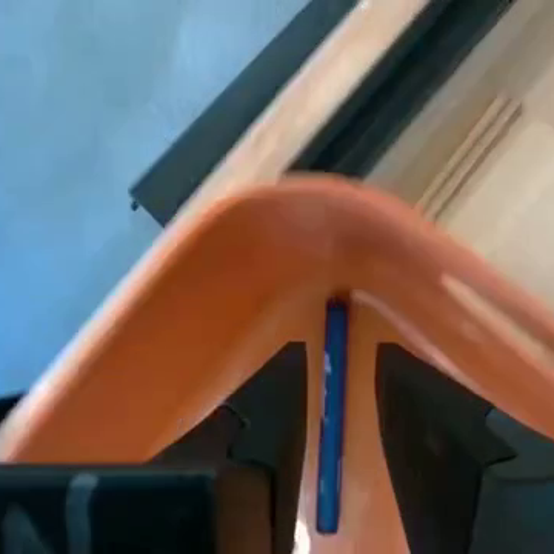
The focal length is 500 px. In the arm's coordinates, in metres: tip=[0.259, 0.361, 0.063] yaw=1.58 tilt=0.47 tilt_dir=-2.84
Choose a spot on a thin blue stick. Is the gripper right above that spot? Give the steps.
Thin blue stick: pixel (333, 423)
Where the gripper would land: (361, 355)
Error right in the image: about -0.010 m
Error up in the image: about -0.024 m
Image right, in the arm's axes = (cos(yaw), sin(yaw)) = (cos(1.58), sin(1.58)) = (-0.009, 1.000)
Image up, in the arm's axes = (-sin(yaw), cos(yaw)) = (-1.000, -0.009)
Move = error right * image right + error up * image up = -0.010 * (-0.009, 1.000) + (-0.024) * (-1.000, -0.009) = (0.024, -0.010) m
Target = tip + move = (0.259, 0.361) + (0.024, -0.010) = (0.283, 0.351) m
Length of the move = sqrt(0.024^2 + (-0.010)^2) = 0.026 m
Lined up (within 0.02 m)? 0.026 >= 0.02, so no
